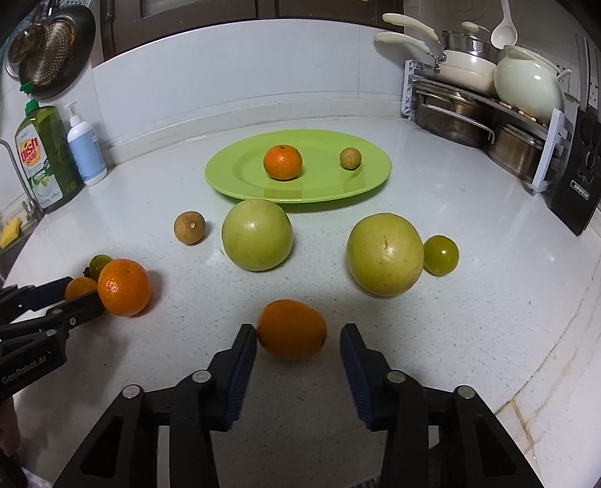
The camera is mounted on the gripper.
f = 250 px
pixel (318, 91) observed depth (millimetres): 488
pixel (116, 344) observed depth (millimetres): 124
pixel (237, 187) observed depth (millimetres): 236
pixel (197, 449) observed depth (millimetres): 40
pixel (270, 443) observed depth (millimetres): 88
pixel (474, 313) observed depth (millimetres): 136
